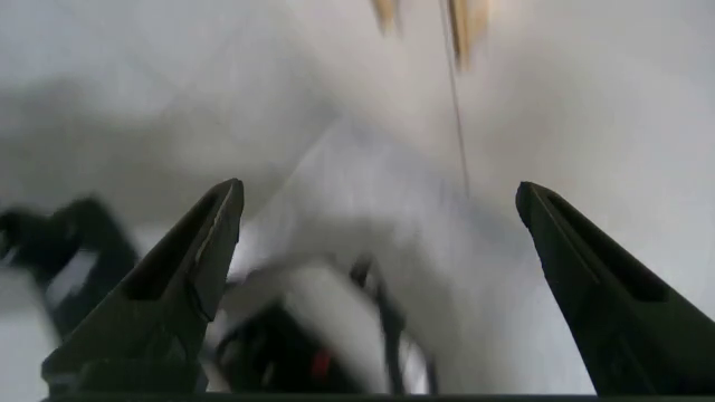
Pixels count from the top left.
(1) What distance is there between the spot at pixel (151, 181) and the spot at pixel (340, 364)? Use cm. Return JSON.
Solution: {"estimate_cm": 52.0}
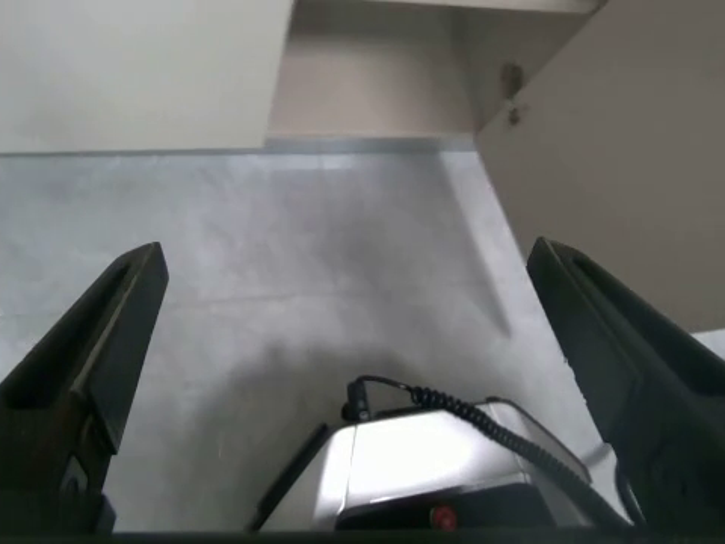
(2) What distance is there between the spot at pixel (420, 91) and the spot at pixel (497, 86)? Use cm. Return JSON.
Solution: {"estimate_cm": 12.6}
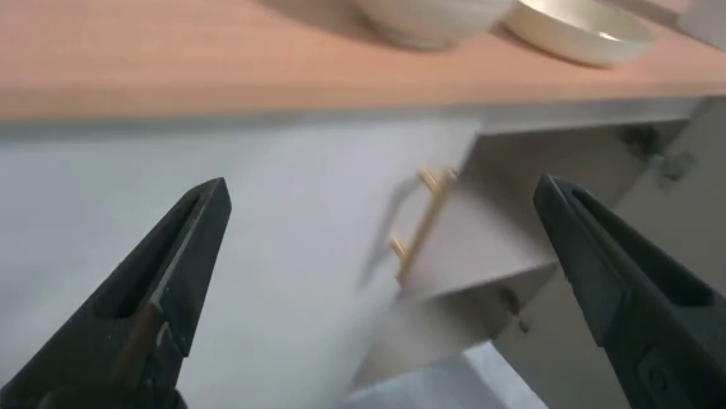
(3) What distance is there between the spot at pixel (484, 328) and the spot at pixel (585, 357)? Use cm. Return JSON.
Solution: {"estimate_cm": 22.2}
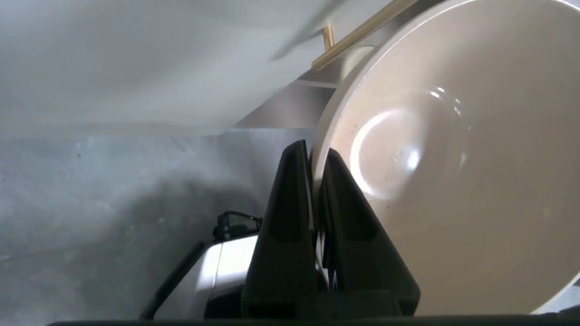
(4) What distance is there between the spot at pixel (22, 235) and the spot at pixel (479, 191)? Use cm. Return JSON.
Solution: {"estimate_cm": 77.4}
